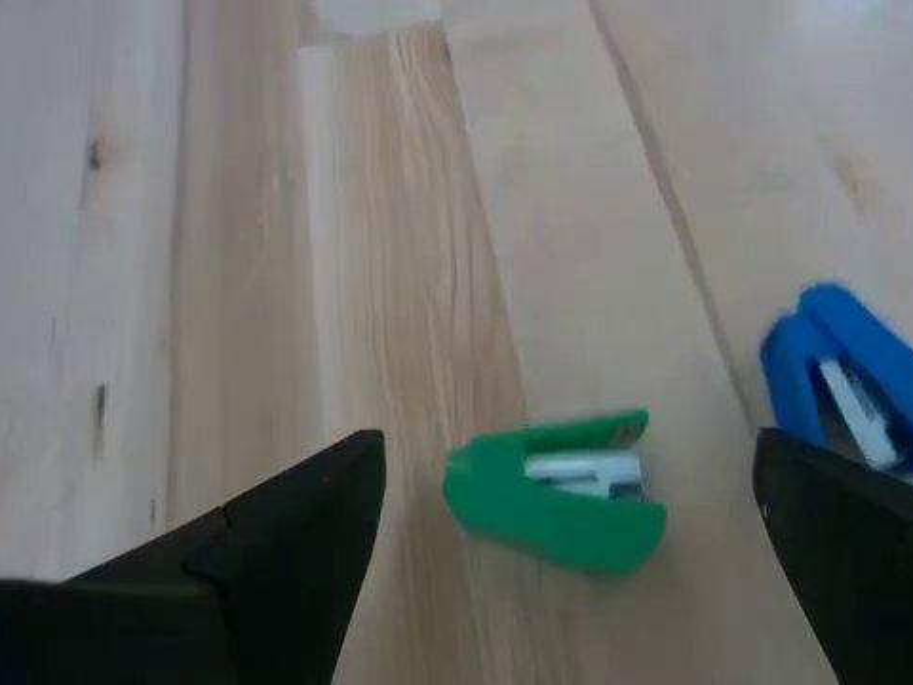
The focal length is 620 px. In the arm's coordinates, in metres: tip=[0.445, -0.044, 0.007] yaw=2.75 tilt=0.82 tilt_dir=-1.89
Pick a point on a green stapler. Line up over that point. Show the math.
Green stapler: pixel (556, 491)
Spot straight below the gripper: (574, 459)
Gap right in the picture ≈ -0.003 m
Gap up in the picture ≈ -0.007 m
Picture right, in the arm's axes = (cos(yaw), sin(yaw)) = (cos(2.75), sin(2.75)) = (-0.924, 0.382)
Picture up, in the arm's axes = (-sin(yaw), cos(yaw)) = (-0.382, -0.924)
Move = gap right * picture right + gap up * picture up = -0.003 * (-0.924, 0.382) + (-0.007) * (-0.382, -0.924) = (0.005, 0.005) m
New position = tip + move = (0.445, -0.044) + (0.005, 0.005) = (0.450, -0.039) m
Length of the move = sqrt(0.005^2 + 0.005^2) = 0.007 m
Lined up before moving (within 0.02 m)? 0.007 < 0.02, so yes
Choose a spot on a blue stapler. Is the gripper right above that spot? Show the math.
Blue stapler: pixel (862, 381)
Spot straight below the gripper: (574, 459)
Gap right in the picture ≈ 0.055 m
Gap up in the picture ≈ 0.013 m
Picture right, in the arm's axes = (cos(yaw), sin(yaw)) = (cos(2.75), sin(2.75)) = (-0.924, 0.382)
Picture up, in the arm's axes = (-sin(yaw), cos(yaw)) = (-0.382, -0.924)
Move = gap right * picture right + gap up * picture up = 0.055 * (-0.924, 0.382) + 0.013 * (-0.382, -0.924) = (-0.056, 0.009) m
New position = tip + move = (0.445, -0.044) + (-0.056, 0.009) = (0.389, -0.035) m
Length of the move = sqrt((-0.056)^2 + 0.009^2) = 0.057 m
Lined up (within 0.02 m)? 0.057 >= 0.02, so no
